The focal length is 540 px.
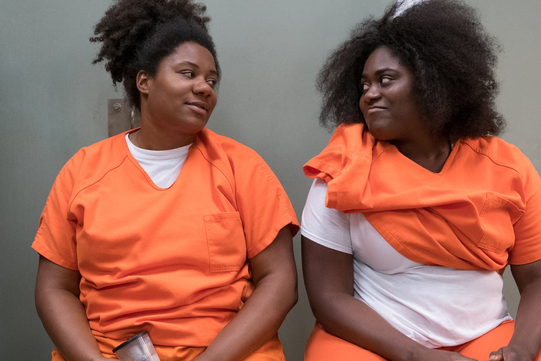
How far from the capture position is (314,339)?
157 centimetres

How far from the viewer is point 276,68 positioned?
2.16 metres

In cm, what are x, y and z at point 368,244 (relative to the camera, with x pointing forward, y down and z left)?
(151, 18, -28)

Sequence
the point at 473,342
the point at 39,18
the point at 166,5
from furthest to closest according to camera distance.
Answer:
the point at 39,18 → the point at 166,5 → the point at 473,342

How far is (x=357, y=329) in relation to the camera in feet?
4.74

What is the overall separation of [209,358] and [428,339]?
595mm

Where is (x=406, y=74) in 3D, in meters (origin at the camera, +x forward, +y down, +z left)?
(1.59, -0.31, -0.40)

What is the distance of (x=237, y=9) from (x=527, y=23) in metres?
1.13

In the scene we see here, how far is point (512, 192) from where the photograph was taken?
151 cm

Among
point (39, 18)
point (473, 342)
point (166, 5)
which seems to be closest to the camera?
point (473, 342)

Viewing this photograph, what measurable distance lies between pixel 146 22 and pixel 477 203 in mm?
1159

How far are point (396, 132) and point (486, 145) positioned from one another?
0.28 meters

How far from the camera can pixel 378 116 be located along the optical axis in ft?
5.16

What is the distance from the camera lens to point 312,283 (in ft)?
5.11

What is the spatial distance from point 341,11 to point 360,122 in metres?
0.62

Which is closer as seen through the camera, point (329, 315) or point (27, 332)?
point (329, 315)

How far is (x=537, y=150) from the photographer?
7.02 ft

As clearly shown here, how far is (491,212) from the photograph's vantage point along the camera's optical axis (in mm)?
1474

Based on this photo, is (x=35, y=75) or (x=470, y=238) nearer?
(x=470, y=238)

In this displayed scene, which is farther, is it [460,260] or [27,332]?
[27,332]

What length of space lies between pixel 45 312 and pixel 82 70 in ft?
3.32

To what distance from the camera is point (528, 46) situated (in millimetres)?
2122

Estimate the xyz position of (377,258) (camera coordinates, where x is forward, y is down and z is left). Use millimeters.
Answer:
(1529, 223, -304)
